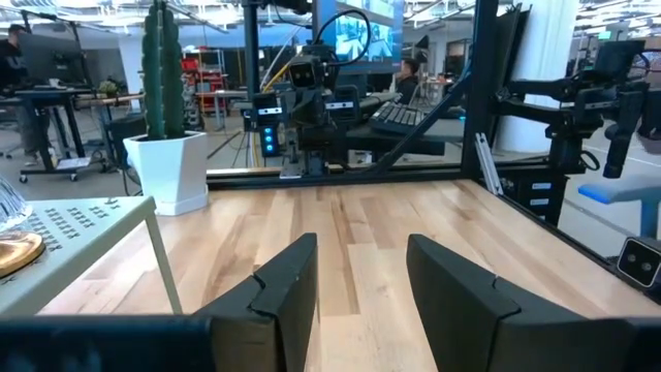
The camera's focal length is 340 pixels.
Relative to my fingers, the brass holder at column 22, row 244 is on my left.
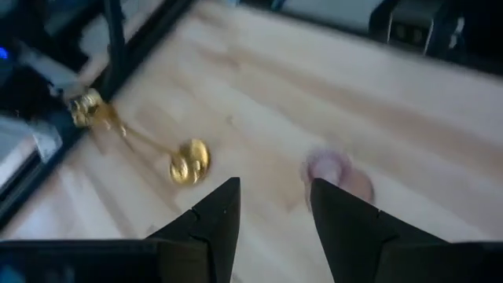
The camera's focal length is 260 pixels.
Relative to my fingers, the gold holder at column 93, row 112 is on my left.
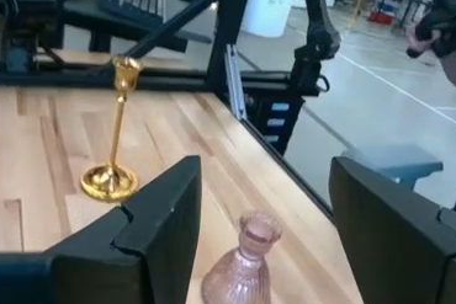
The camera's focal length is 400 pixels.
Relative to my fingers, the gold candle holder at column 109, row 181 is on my left.
